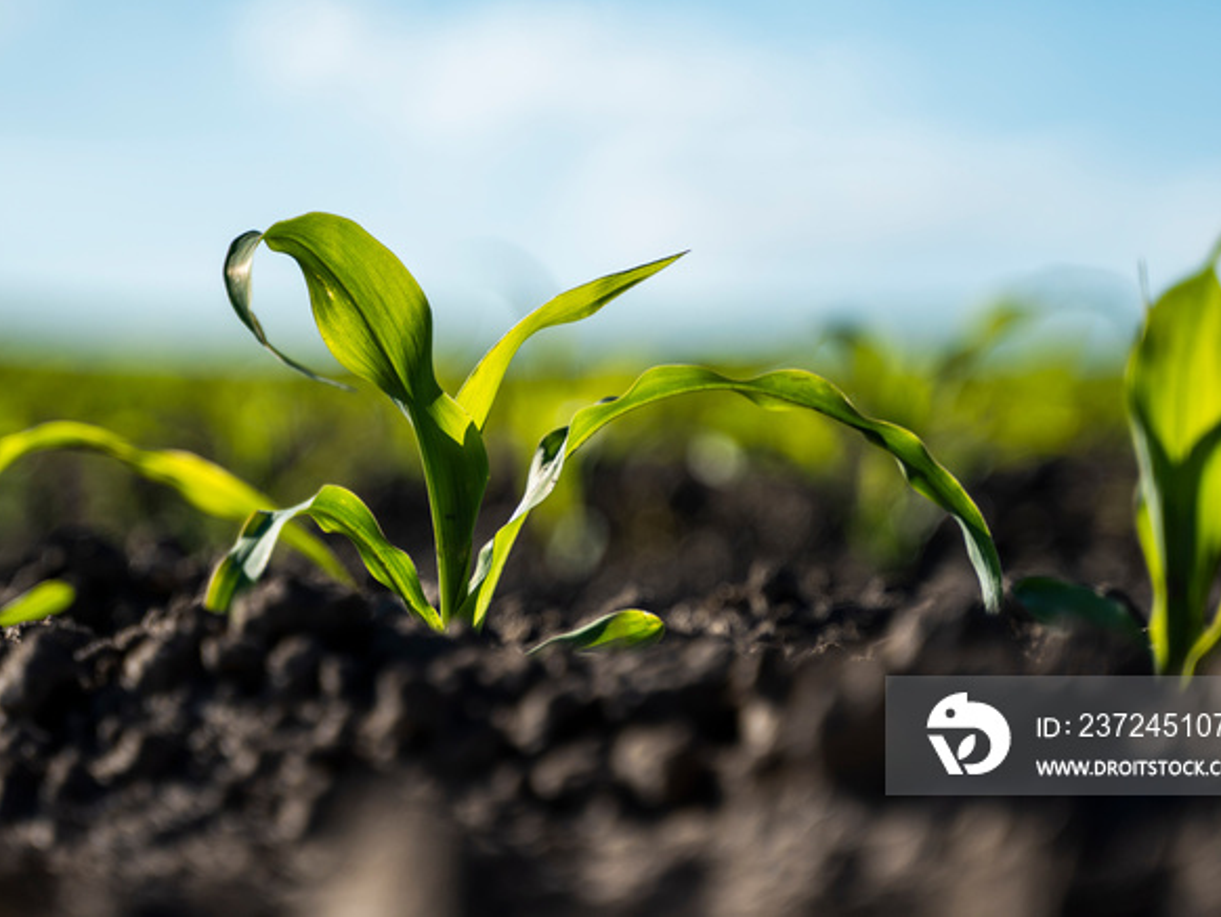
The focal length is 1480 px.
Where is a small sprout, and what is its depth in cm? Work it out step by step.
Position in the image: (458, 422)
Edges: (238, 315), (974, 504)
Span in pixels = sqrt((974 - 238)^2 + (504 - 315)^2) = 760 px
Real span: about 17.5 cm
Depth = focal length * real span / span in pixels = 1480 * 17.5 / 760 = 34.1 cm
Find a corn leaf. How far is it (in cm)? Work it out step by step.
Position in the image: (764, 395)
Edges: (529, 471), (936, 462)
Span in pixels = sqrt((936 - 529)^2 + (471 - 462)^2) = 407 px
Real span: about 9.4 cm
Depth = focal length * real span / span in pixels = 1480 * 9.4 / 407 = 34.2 cm
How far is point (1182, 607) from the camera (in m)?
0.33
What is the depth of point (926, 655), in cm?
28.4
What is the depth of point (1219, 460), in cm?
32.4
